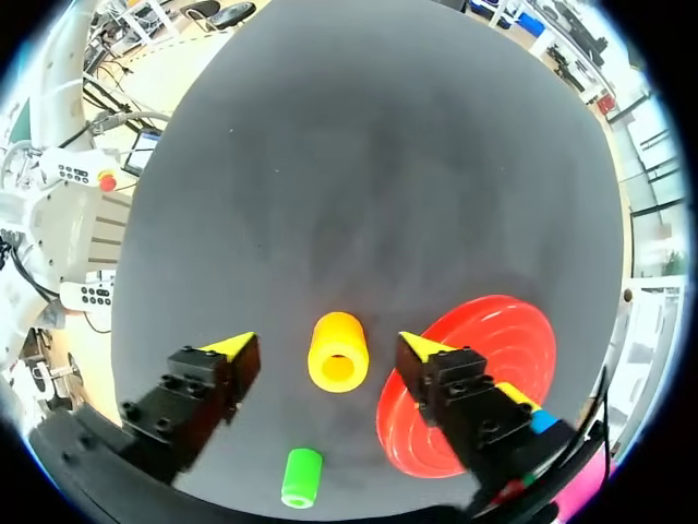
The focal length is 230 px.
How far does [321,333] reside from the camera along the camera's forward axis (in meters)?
0.112

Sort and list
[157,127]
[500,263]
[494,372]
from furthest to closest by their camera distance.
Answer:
[157,127] > [500,263] > [494,372]

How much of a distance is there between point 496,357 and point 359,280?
110mm

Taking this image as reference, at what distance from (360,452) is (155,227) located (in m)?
0.253

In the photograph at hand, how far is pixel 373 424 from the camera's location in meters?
0.136

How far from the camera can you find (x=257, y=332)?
0.471 feet

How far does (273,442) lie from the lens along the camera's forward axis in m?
0.138

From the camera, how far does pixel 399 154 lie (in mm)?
146

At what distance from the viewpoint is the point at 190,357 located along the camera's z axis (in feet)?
0.209

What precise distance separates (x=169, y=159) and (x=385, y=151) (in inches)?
7.31

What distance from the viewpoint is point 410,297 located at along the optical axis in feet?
0.462

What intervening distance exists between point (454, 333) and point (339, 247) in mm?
89

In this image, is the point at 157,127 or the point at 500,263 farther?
the point at 157,127

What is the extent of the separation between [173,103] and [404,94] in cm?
155.4

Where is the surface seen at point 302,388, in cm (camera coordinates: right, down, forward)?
(-2.3, 9.2, 14.0)

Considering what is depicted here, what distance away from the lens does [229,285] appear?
0.146 m

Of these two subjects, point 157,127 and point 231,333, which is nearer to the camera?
point 231,333

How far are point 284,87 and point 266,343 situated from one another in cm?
20.1

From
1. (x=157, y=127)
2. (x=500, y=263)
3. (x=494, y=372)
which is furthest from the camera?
(x=157, y=127)

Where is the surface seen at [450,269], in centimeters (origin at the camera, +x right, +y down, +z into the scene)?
(7.7, 0.9, 14.1)

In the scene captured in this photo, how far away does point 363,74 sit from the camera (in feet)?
0.498

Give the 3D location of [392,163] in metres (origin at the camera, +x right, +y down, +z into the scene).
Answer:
(0.038, -0.063, 0.146)

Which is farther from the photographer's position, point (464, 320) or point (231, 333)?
point (231, 333)
